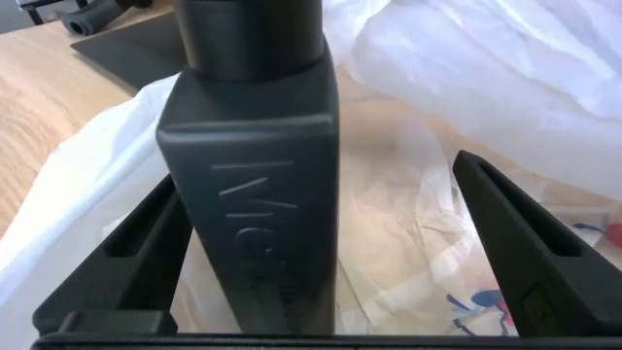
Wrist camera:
Determine whether pixel <357, 272> is positioned at a distance of less than 20 centimeters from the camera. Return a boolean.

true

What's the distance from my viewpoint to pixel <205, 225> in centimetres? Leave out the unit.

6.7

Does pixel <202, 302> lie farther from the camera than pixel <493, 196>? Return a boolean.

true

Okay, how far behind pixel <560, 140> does pixel <25, 68> sit in centimetres? Leave out the unit.

22.8

